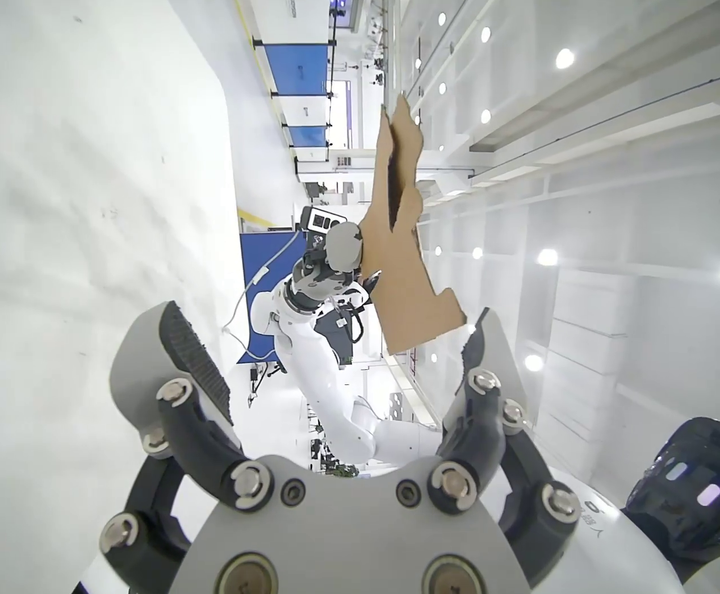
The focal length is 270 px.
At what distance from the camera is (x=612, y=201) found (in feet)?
12.151

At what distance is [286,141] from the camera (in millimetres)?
5851

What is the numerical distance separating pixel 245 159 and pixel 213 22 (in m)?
1.175

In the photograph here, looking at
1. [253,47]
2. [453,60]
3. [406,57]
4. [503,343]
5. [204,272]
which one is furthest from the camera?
[406,57]

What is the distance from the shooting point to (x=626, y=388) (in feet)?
11.951

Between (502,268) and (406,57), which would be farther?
(406,57)

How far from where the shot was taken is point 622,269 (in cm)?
366.2

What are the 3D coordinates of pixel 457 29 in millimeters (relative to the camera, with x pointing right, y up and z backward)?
(1700, 4657, -4573)

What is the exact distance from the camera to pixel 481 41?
4392 mm

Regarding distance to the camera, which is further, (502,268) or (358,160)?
(358,160)

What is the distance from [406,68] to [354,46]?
4.216 feet

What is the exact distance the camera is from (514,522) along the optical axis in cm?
6.7

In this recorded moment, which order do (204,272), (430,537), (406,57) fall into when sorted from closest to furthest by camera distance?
(430,537) < (204,272) < (406,57)

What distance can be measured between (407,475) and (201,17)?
309.9 centimetres

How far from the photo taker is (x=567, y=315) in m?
4.339

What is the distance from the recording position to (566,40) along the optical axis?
10.553 feet

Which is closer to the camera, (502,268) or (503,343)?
(503,343)

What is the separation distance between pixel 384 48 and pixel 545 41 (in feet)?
11.946

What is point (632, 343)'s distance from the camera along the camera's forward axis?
3580mm

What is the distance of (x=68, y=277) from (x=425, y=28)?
773.7 centimetres

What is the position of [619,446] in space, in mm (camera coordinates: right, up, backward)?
(3780, -2167, -3689)

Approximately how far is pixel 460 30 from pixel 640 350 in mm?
5779

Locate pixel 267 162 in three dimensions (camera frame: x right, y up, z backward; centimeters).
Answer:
(-140.7, 205.1, -409.7)
